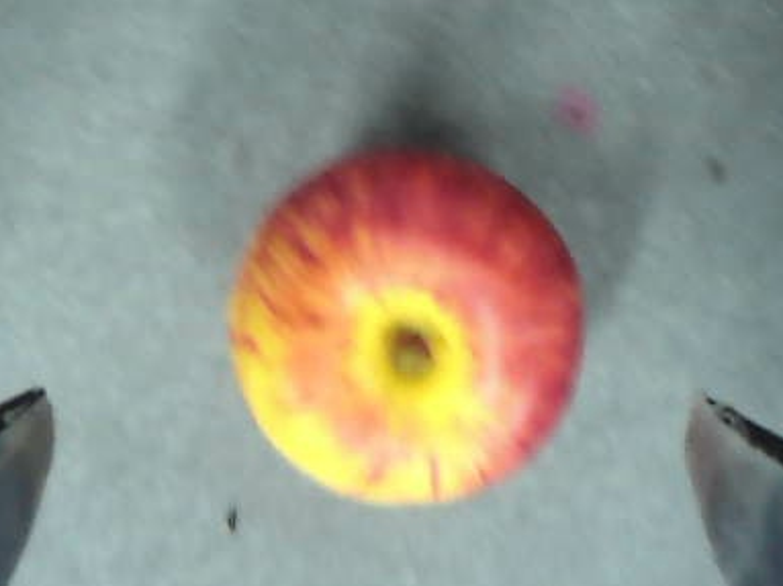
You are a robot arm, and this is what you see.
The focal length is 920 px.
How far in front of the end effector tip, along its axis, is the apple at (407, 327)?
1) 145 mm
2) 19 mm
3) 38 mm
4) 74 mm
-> 3
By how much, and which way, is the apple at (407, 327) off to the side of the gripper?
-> 3 mm right
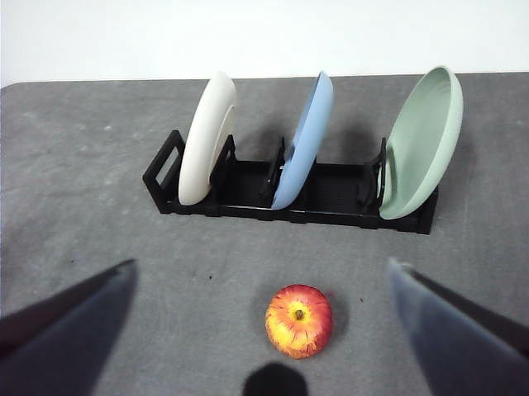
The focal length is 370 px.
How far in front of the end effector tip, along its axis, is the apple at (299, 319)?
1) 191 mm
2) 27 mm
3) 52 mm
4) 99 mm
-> 1
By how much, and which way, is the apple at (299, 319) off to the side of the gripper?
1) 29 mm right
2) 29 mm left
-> 1
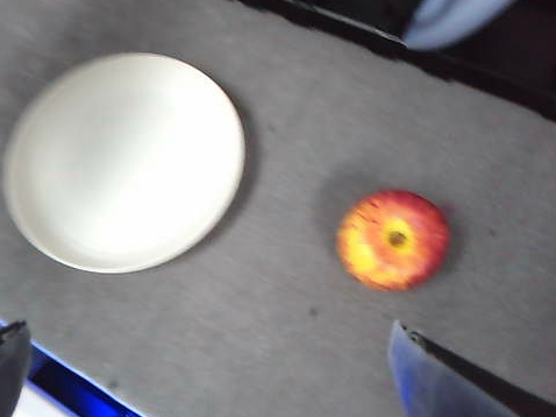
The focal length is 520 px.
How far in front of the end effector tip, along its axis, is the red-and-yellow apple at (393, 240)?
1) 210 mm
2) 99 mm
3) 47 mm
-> 1
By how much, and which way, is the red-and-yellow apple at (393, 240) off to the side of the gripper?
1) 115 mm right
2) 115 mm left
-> 1
